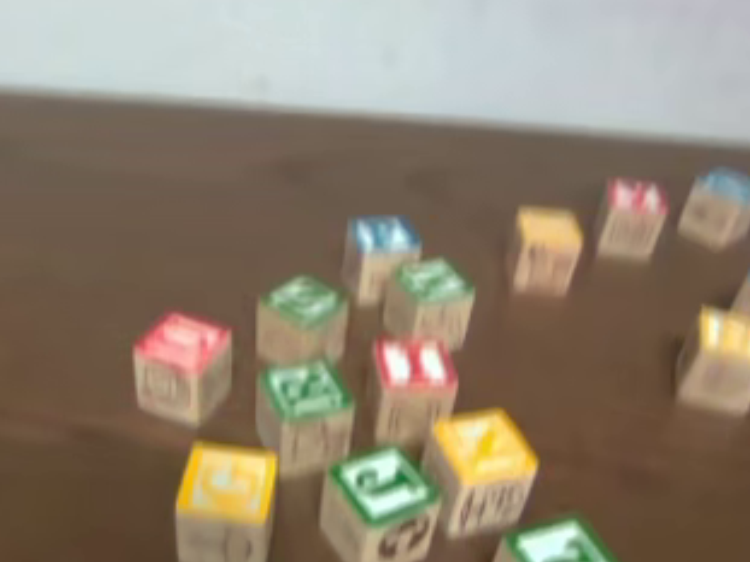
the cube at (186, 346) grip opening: 0.038 m
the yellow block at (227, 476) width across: 0.031 m
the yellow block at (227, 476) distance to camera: 0.263 m
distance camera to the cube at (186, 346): 0.313 m
